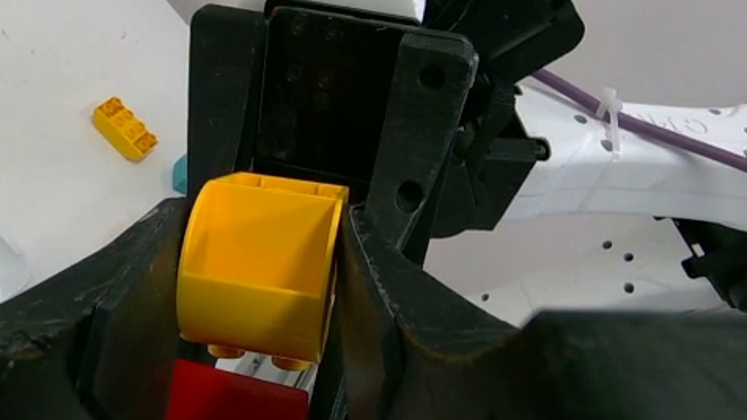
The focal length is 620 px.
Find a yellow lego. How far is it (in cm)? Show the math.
Location: (125, 132)
Opposite edges: (100, 106), (148, 153)
Apparent size = √((148 − 100)² + (153 − 106)²) = 67 px
Physical size ≈ 6.3 cm
Depth = focal length × physical size ÷ apparent size = 620 × 6.3 ÷ 67 = 58.3 cm
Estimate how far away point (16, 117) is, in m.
0.528
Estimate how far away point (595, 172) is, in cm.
32.2
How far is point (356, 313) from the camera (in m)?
0.101
